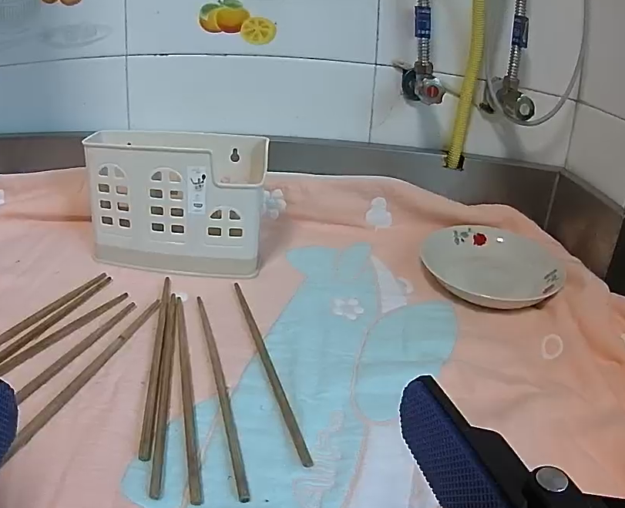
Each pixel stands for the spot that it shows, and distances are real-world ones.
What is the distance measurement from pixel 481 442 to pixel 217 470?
0.249 metres

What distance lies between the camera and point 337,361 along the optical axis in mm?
407

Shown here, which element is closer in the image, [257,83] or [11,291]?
[11,291]

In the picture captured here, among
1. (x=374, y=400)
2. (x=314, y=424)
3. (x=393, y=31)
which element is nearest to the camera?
(x=314, y=424)

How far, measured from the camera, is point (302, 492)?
28.3cm

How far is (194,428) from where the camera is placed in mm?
317

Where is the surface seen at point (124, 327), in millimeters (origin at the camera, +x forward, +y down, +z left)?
(411, 69, 172)

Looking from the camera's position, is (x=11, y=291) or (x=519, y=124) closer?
(x=11, y=291)

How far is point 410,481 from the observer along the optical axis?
29.7 cm

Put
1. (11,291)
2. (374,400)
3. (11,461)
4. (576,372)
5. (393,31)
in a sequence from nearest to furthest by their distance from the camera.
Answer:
1. (11,461)
2. (374,400)
3. (576,372)
4. (11,291)
5. (393,31)

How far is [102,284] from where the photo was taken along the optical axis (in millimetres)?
462

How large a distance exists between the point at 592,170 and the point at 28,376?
0.730 m

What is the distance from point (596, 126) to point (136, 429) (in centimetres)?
67.7

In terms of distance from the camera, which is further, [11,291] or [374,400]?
[11,291]

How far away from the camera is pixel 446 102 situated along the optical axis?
0.618 metres

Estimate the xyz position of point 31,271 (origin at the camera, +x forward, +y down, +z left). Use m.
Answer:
(0.465, 0.021, 0.313)

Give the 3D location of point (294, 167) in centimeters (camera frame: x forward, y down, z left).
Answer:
(62.1, -11.3, 2.3)

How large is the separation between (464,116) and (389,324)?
0.319m

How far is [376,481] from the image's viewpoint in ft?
0.973

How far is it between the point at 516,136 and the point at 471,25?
0.586 feet

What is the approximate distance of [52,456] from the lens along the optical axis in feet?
0.875

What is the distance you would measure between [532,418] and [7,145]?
2.377ft

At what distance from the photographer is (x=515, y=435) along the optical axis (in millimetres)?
329
